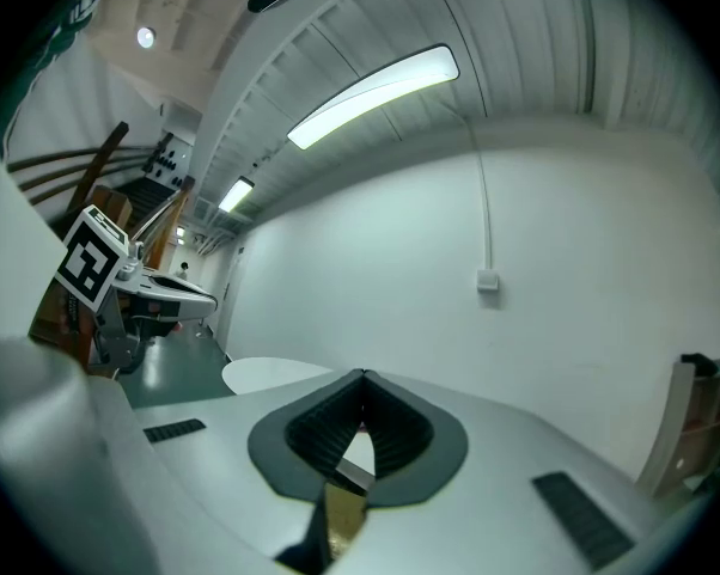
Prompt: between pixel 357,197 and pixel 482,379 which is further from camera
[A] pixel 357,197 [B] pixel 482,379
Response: [A] pixel 357,197

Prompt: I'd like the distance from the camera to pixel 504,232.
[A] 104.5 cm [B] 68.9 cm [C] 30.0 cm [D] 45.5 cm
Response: [B] 68.9 cm

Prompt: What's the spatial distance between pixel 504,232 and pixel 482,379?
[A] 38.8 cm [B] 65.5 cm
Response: [B] 65.5 cm

